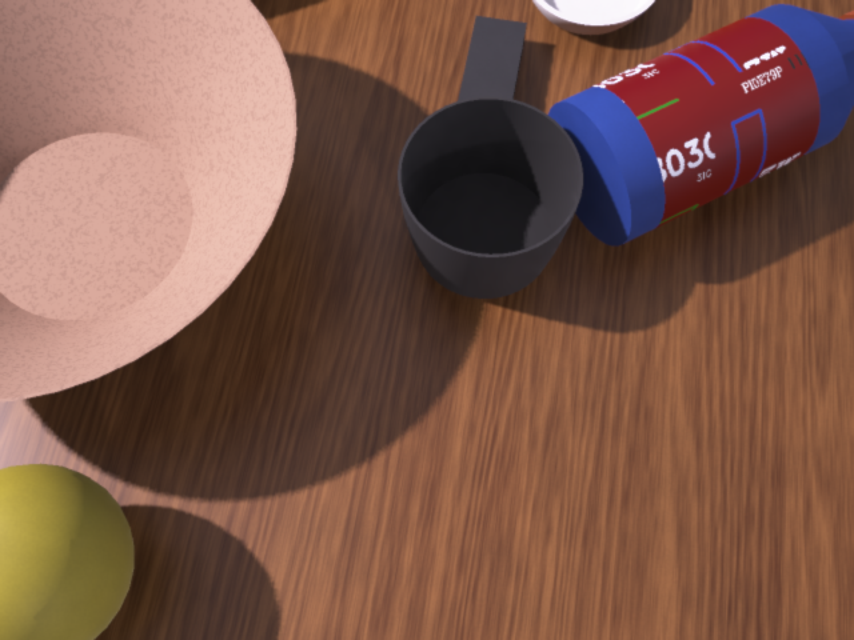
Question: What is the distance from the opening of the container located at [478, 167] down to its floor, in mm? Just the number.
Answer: 47

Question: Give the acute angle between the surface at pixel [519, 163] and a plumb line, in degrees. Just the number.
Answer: 8

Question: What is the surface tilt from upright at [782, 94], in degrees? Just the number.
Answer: 60

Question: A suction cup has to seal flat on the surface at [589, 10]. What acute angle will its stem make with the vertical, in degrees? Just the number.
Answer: 0

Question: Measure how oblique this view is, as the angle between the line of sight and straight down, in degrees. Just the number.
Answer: 22

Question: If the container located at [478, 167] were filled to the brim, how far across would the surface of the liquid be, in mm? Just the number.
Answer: 67

